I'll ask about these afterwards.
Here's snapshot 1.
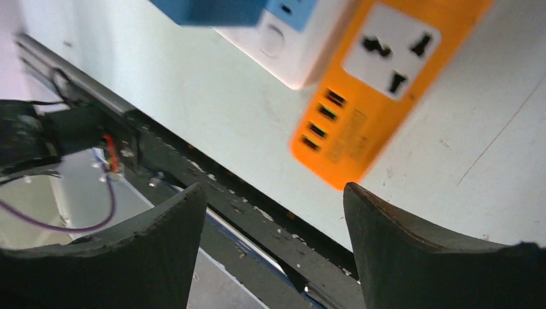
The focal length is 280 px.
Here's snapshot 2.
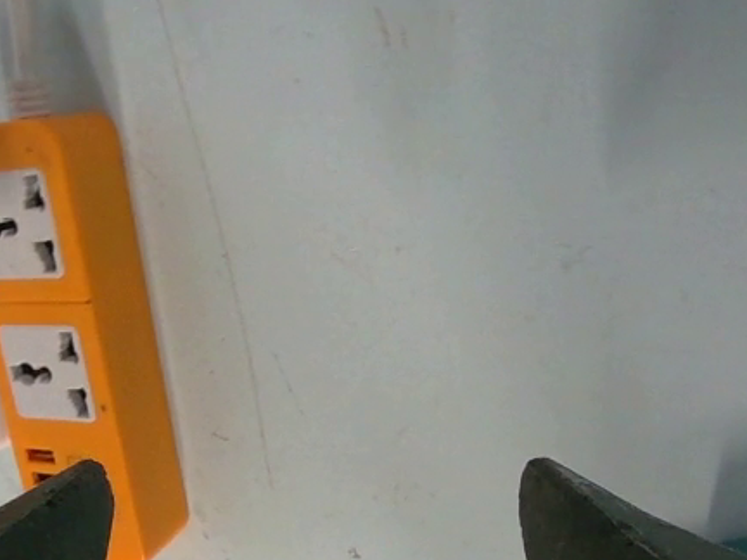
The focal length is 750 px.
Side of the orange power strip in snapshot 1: right.
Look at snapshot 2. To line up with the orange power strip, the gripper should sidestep left.
